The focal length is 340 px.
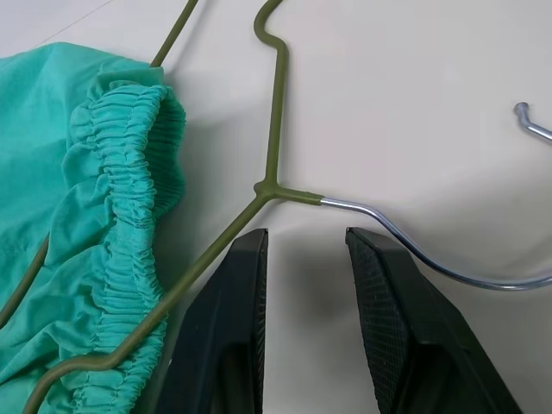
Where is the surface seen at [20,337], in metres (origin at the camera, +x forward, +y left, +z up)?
(0.113, 0.086, -0.045)

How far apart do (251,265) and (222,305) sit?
0.012 meters

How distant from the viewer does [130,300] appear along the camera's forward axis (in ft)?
0.334

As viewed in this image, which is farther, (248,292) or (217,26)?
(217,26)

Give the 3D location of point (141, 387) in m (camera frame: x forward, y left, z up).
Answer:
(0.102, 0.040, -0.055)

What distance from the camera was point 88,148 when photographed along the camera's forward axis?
0.108m

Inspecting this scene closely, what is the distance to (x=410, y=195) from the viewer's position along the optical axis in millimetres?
104

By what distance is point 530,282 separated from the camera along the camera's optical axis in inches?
3.48

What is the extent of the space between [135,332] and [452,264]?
0.095m

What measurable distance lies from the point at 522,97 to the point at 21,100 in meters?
0.214

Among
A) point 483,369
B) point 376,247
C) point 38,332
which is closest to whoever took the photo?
point 483,369

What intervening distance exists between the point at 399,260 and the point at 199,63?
5.03 inches

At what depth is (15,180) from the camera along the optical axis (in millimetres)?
146

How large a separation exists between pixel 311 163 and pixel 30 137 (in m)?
0.132

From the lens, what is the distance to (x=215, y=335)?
60 mm

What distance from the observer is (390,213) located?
0.104 meters

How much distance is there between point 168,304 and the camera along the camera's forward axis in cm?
10.1

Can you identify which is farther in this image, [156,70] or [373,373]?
[156,70]

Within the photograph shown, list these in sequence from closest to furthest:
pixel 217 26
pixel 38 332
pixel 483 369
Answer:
1. pixel 483 369
2. pixel 38 332
3. pixel 217 26

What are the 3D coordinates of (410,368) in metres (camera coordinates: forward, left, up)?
(0.061, -0.025, -0.029)

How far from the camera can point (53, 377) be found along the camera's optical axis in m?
0.097

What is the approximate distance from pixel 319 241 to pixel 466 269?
4.2 centimetres

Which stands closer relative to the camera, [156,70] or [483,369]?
[483,369]
